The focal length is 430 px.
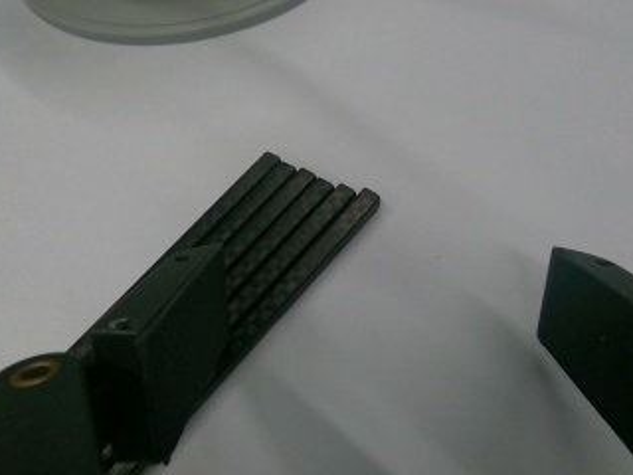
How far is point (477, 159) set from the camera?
135 millimetres

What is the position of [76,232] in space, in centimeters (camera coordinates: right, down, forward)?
(-7.3, -0.1, 13.4)

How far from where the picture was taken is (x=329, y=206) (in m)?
0.125

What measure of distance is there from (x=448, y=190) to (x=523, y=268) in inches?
1.25

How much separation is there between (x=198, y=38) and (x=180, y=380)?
5.75 inches

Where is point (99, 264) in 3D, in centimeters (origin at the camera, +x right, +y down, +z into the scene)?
(-6.2, 0.8, 12.8)

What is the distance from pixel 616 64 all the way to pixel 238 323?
16.0 cm

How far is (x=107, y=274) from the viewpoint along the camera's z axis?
12.6 centimetres

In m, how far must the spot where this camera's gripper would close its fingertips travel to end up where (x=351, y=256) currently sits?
0.012

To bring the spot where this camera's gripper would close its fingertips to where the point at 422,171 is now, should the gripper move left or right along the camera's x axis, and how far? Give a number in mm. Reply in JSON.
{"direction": "right", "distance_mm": 18}

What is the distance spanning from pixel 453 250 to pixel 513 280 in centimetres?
1.8

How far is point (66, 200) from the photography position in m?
0.140

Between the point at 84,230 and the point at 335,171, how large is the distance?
0.079 metres

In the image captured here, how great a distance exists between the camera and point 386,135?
14.2 cm

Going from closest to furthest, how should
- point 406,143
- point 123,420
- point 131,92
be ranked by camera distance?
point 123,420 < point 406,143 < point 131,92

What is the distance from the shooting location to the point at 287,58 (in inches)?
6.48

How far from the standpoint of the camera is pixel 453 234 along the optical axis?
0.123m

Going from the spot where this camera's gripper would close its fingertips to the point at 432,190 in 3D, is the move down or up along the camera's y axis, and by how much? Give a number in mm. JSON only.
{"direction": "up", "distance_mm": 21}

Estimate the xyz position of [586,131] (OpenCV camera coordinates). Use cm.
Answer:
(8.9, -3.5, 13.6)

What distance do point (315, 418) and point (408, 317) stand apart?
0.113ft

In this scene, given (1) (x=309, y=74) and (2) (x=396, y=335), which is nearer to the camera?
(2) (x=396, y=335)

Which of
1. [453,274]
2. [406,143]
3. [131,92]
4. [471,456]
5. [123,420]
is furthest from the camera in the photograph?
[131,92]

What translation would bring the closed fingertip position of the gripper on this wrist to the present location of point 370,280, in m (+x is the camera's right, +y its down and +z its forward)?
(0.000, 0.005, 0.007)

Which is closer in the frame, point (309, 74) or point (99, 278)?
point (99, 278)

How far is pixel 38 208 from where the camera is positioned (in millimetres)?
140

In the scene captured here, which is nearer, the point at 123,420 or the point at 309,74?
the point at 123,420

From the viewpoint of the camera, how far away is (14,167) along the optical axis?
14.9 cm
